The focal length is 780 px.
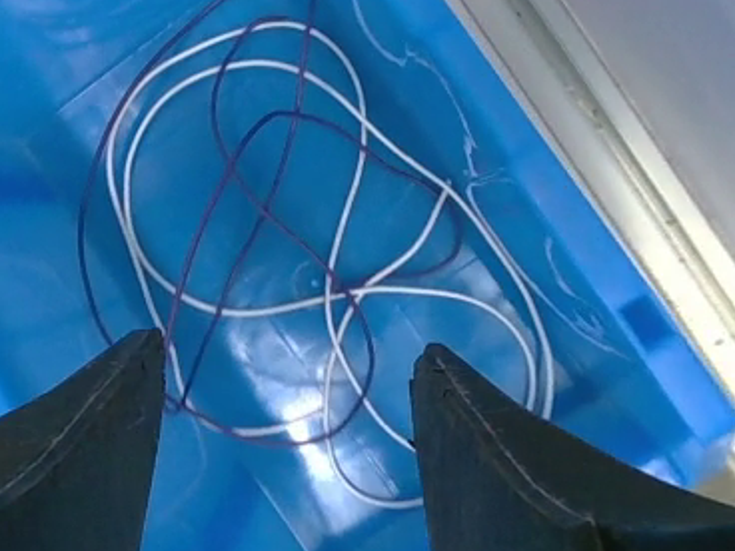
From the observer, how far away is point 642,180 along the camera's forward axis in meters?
0.30

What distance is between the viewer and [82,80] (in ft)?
0.91

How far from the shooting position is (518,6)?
29.2 centimetres

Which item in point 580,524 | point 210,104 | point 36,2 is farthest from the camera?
point 210,104

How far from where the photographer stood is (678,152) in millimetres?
294

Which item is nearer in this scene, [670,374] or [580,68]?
[670,374]

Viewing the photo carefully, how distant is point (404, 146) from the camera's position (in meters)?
0.29

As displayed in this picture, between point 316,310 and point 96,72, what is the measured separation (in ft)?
0.39

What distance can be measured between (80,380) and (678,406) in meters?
0.13

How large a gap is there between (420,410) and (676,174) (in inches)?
7.74

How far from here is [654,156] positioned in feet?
0.97

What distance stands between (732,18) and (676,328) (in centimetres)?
9.3

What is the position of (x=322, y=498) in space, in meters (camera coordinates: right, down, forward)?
(-0.017, 0.085, 0.299)

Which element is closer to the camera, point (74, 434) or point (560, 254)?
point (74, 434)

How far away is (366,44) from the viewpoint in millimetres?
251

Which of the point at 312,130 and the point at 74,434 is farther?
the point at 312,130

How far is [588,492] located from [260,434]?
228mm

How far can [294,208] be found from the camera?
29.1 centimetres

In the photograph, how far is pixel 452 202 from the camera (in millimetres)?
288

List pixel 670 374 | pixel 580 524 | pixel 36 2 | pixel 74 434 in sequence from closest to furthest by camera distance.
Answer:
pixel 580 524
pixel 74 434
pixel 670 374
pixel 36 2

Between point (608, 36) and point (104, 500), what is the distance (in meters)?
0.25

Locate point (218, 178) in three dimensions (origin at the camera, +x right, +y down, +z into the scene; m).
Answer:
(-0.056, -0.036, 0.290)

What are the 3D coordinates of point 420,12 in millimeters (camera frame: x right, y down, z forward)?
(12, -60, 179)
